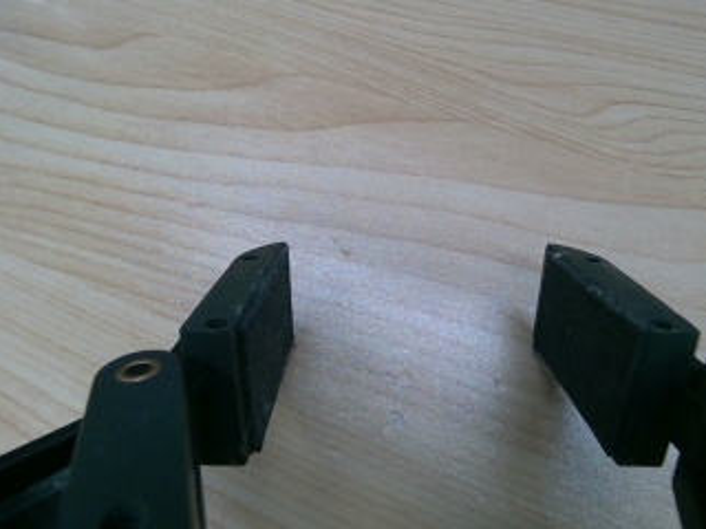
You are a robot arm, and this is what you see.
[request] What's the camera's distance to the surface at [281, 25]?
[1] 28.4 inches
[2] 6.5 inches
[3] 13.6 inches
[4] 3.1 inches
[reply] 2
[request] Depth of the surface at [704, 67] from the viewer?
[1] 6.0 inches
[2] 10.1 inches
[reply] 1
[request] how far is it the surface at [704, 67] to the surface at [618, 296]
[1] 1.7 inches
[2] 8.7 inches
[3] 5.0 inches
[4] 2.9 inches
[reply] 3
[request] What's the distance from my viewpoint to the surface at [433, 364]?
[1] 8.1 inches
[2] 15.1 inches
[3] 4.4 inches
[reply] 3
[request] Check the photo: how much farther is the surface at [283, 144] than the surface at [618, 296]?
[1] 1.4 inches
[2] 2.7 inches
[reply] 2
